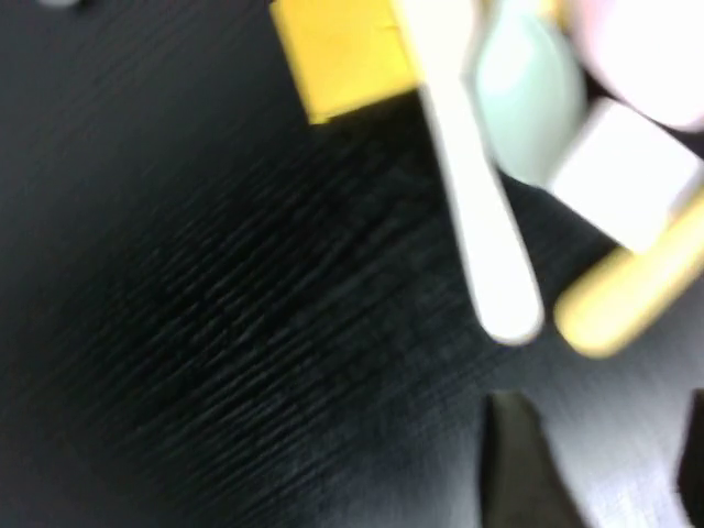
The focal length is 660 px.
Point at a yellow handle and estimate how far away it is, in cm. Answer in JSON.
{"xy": [627, 292], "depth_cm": 23.9}
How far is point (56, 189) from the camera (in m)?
0.256
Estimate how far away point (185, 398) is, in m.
0.264
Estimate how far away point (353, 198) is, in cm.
24.7
